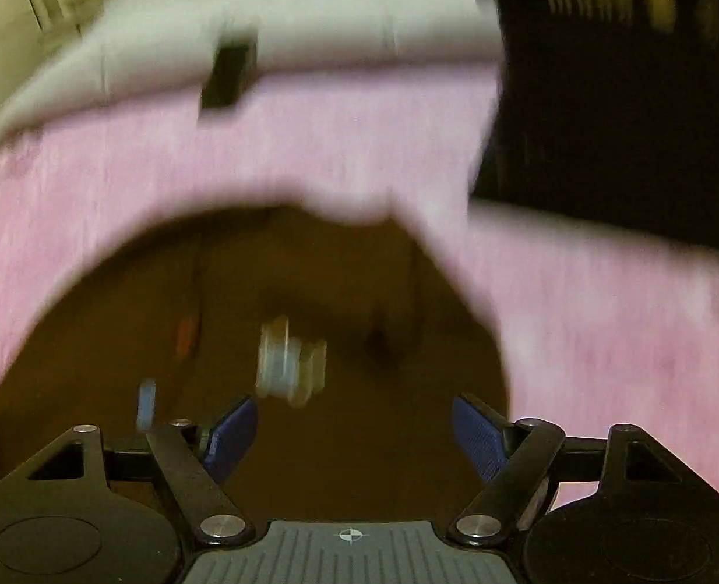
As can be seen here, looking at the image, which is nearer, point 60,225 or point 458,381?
point 458,381

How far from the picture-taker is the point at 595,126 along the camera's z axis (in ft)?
1.003

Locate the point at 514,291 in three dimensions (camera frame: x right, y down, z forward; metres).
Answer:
(0.120, 0.000, 0.324)

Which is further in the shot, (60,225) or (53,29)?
(53,29)

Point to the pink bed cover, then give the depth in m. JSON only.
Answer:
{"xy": [613, 360], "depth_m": 0.272}

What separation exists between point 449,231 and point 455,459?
202 millimetres

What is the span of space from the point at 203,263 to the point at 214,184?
0.417 feet

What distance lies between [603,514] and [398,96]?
55.9 cm

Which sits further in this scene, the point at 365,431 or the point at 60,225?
the point at 60,225

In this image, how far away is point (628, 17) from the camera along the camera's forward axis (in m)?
0.226

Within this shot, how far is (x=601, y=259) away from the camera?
33.3 cm

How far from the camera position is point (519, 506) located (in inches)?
2.41

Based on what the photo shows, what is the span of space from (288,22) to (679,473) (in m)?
0.721

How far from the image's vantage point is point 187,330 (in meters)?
0.326

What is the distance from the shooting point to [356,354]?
297 mm

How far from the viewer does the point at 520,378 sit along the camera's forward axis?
277mm

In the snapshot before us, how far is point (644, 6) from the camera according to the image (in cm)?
21.3

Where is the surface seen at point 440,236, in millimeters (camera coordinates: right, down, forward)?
(70, -48, 370)
